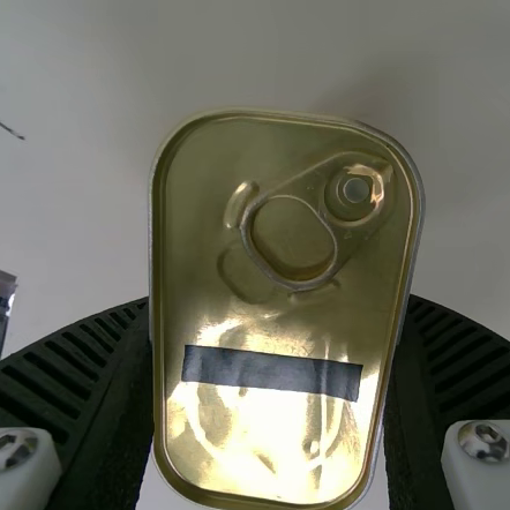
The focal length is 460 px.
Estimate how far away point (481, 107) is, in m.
0.160
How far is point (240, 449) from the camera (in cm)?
10.0
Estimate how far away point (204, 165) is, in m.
0.089
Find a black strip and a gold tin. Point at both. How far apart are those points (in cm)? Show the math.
Black strip: pixel (207, 364), depth ≈ 9.7 cm
Gold tin: pixel (286, 214), depth ≈ 9.0 cm
Offset across the image ≈ 3.6 cm
Depth offset = 9.7 − 9.0 = 0.7 cm
Total distance = √(offset across the image² + depth offset²) = √(3.6² + 0.7²) = 3.7 cm
